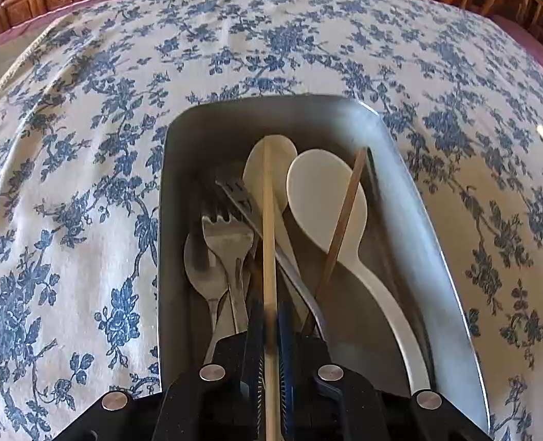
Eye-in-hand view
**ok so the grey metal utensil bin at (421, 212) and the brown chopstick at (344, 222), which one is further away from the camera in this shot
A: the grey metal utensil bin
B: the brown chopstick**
B

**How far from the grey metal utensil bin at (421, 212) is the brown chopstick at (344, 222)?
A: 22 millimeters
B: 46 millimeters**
B

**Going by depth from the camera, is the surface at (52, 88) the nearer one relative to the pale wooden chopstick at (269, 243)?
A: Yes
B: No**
B

